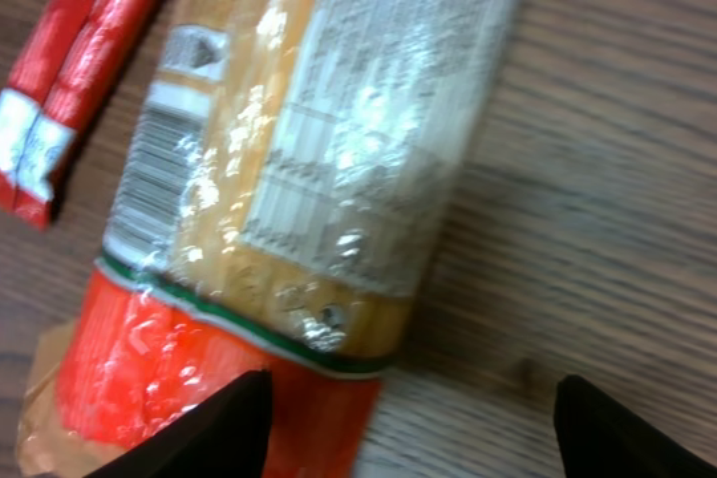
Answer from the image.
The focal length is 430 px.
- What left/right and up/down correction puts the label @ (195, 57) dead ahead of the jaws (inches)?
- left: 2.0 inches, up: 2.7 inches
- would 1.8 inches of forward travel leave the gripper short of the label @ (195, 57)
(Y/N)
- N
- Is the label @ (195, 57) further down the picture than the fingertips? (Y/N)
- N
